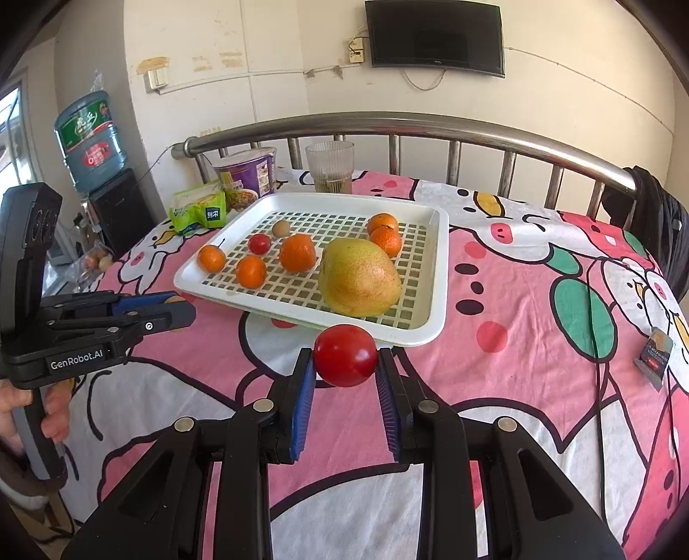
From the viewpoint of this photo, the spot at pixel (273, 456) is 62 mm away.
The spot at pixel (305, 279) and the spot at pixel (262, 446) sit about 249 mm from each other.
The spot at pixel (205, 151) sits 745 mm from the camera.
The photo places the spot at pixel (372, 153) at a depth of 1554 mm.
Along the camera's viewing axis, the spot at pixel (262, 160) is 433 mm out.
